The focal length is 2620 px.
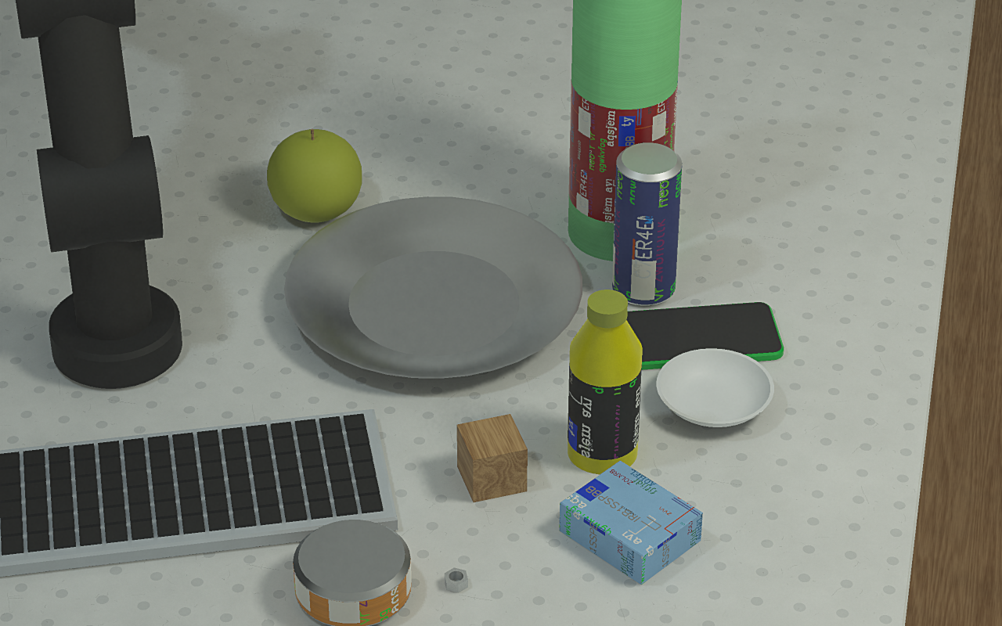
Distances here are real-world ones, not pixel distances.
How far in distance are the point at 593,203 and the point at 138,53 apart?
53.1cm

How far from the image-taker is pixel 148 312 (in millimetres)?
2093

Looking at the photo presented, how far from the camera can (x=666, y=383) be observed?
207.4 centimetres

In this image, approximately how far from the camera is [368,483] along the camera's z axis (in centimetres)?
197.6

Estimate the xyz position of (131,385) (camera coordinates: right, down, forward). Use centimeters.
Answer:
(-29.4, 5.8, 208.6)

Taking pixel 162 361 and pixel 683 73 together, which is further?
pixel 683 73

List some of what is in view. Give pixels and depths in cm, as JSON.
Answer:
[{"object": "plate", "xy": [433, 287], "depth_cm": 218.8}, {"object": "bottle", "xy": [604, 386], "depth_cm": 195.5}]

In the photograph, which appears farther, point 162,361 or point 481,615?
point 162,361

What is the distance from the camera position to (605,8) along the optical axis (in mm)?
2081

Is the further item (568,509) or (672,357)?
(672,357)

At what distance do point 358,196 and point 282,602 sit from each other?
0.51 m

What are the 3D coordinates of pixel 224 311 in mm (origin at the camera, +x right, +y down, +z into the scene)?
(-229, -1, 2168)

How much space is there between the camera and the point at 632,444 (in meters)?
2.00

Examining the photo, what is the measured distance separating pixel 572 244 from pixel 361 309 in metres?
0.20

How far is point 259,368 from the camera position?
2109 millimetres

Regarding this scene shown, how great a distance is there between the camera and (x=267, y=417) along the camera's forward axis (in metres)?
2.06

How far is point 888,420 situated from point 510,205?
0.41 metres

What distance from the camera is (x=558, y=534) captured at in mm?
1957
